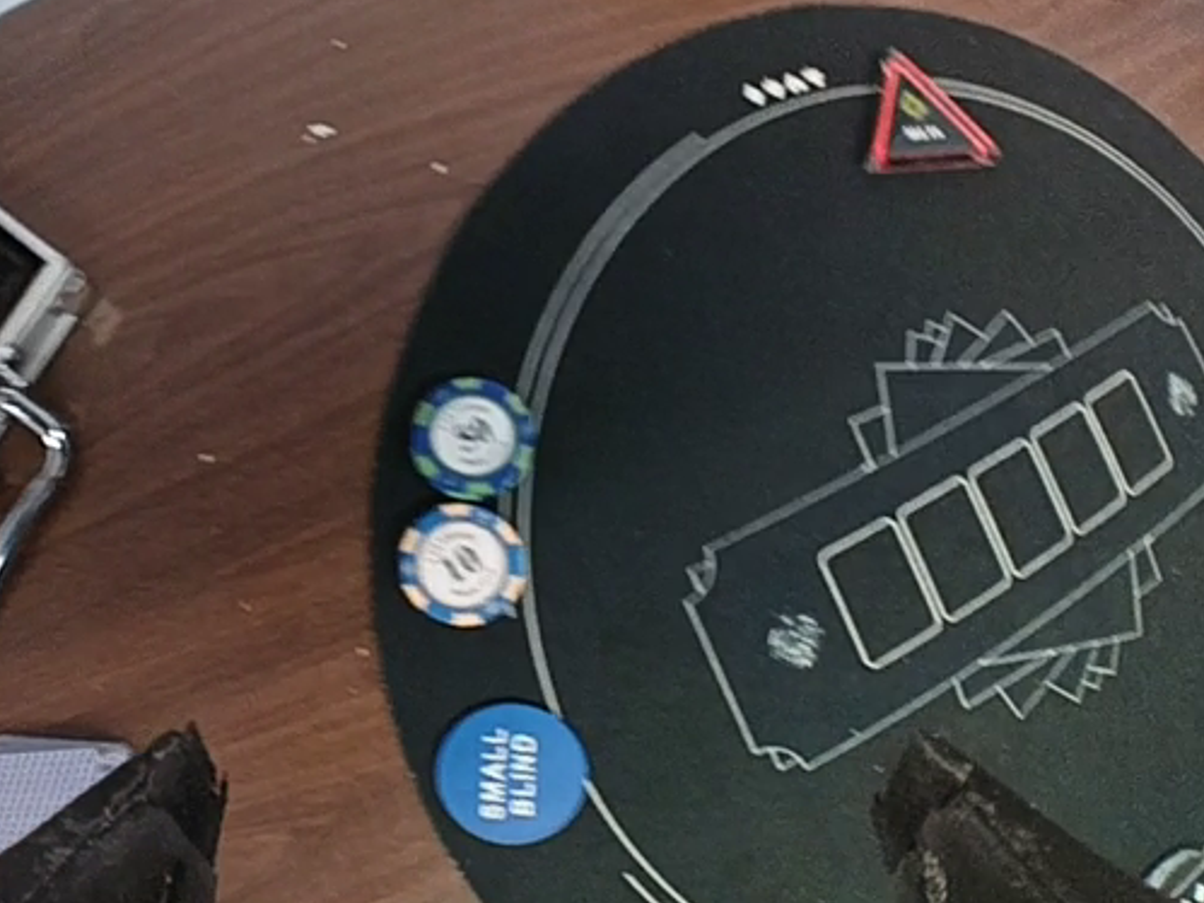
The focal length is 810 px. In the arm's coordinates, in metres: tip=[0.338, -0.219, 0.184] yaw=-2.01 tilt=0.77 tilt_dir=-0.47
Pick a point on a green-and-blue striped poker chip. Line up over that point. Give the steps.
Green-and-blue striped poker chip: pixel (474, 426)
Going straight down, the gripper lands at: (533, 708)
Offset right in the picture ≈ -0.021 m
Offset up in the picture ≈ 0.093 m
Picture right, in the arm's axes = (cos(yaw), sin(yaw)) = (cos(-2.01), sin(-2.01)) = (-0.425, -0.905)
Picture up, in the arm's axes = (-sin(yaw), cos(yaw)) = (0.905, -0.425)
Move = offset right × picture right + offset up × picture up = -0.021 × (-0.425, -0.905) + 0.093 × (0.905, -0.425) = (0.093, -0.021) m
Goal = tip + move = (0.338, -0.219) + (0.093, -0.021) = (0.431, -0.240) m
Distance to move = √(0.093² + (-0.021)²) = 0.095 m
Lined up to begin with (within 0.02 m)? 0.095 ≥ 0.02, so no
